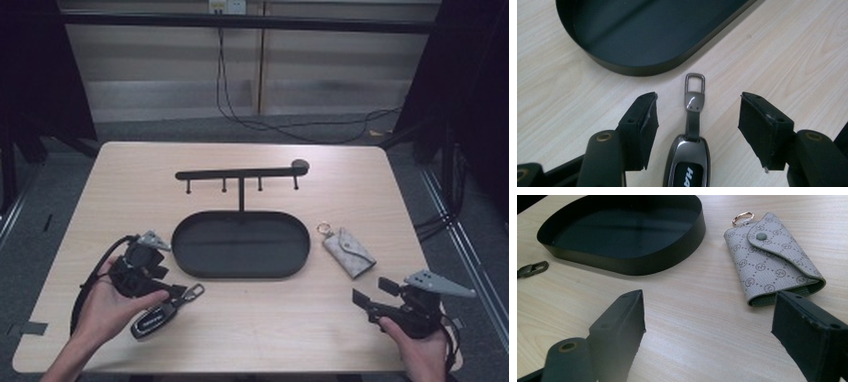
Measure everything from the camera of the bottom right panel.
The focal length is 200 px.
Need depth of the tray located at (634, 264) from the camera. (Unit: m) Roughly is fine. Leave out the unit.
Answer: 0.23
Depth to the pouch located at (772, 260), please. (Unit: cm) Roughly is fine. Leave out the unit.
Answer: 18
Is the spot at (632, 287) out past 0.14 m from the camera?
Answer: yes
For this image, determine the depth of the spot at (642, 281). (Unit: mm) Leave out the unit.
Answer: 240
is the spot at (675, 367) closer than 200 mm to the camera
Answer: yes
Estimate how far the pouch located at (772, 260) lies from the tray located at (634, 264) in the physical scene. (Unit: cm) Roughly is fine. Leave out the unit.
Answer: 15
